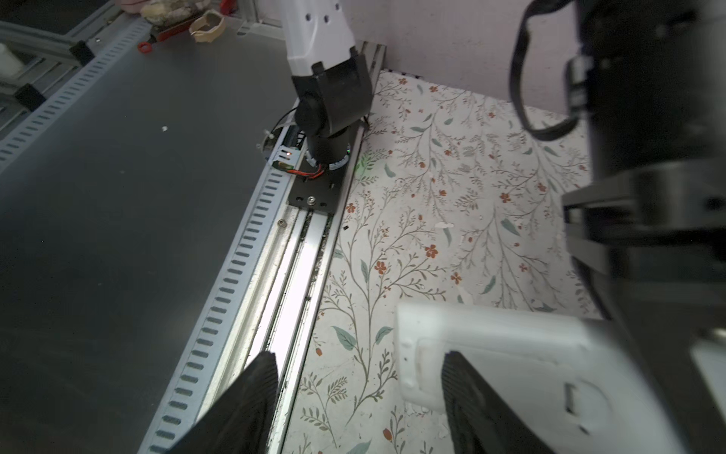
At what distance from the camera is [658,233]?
6.7cm

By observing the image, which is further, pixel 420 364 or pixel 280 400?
pixel 280 400

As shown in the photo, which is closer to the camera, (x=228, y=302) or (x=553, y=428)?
(x=553, y=428)

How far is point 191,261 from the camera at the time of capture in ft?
1.038

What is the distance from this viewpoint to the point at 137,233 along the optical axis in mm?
324

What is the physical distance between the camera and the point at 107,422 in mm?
243

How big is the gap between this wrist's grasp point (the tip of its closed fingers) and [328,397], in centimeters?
21.8

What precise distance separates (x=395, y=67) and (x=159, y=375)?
25.59 inches

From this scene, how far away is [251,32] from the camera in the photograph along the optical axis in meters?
0.530

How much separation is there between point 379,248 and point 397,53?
1.471ft

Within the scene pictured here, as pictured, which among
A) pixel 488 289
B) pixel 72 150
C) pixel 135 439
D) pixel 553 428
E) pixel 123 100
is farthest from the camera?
pixel 123 100

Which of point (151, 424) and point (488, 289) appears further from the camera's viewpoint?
point (488, 289)

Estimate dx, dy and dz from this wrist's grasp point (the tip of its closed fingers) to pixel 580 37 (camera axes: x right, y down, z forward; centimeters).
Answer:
(8.3, -11.4, 0.0)

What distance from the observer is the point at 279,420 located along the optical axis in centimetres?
25.7

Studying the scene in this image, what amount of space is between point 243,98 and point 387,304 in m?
0.405

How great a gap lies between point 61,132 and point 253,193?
0.305 meters

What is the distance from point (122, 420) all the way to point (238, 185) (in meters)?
0.266

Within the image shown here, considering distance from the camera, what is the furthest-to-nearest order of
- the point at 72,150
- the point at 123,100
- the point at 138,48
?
the point at 138,48, the point at 123,100, the point at 72,150

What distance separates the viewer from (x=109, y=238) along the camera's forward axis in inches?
12.52

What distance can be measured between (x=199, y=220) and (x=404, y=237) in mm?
281

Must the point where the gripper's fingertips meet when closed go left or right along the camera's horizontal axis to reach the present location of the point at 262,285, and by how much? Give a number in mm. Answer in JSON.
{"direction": "left", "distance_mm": 120}

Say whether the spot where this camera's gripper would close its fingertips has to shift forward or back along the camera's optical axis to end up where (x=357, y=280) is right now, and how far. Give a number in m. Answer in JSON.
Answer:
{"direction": "forward", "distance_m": 0.233}

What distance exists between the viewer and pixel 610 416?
8.7cm

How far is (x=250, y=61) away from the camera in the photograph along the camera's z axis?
490 millimetres

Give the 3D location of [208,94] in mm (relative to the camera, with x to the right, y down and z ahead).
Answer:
(-265, -204, 441)

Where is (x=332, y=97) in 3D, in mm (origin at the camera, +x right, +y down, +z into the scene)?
(-31, -126, 279)

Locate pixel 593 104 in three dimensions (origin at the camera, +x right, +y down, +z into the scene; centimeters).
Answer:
(8.3, -3.8, 9.0)
